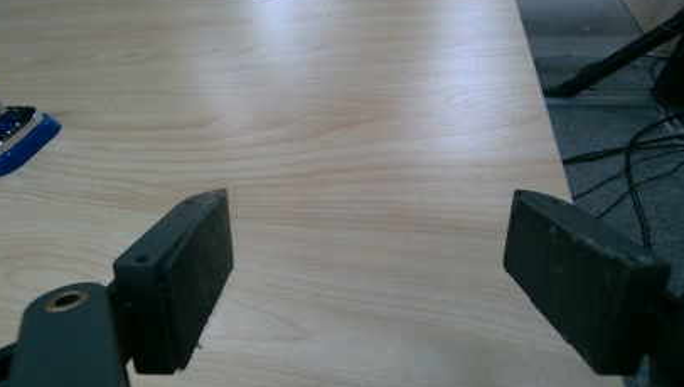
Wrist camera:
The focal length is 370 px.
| more distant: the spot at [603, 14] or the stapler at [10, 128] | spot at [603, 14] |
| closest between the spot at [12, 83] and the spot at [432, 305] | spot at [432, 305] |
| dist the stapler at [10, 128] to the spot at [610, 132] (meters) | 1.432 |
| range the spot at [432, 305] to the spot at [12, 83] (meters) | 0.416 |
| depth at the spot at [41, 270] (meters) | 0.174 |
| closest to lens, the spot at [16, 219] or the spot at [181, 296] | spot at [181, 296] |
| the spot at [610, 132] camera depth (meters) | 1.168 |
| point-to-point distance the spot at [181, 296]–the spot at [41, 270] (meters) | 0.156 |
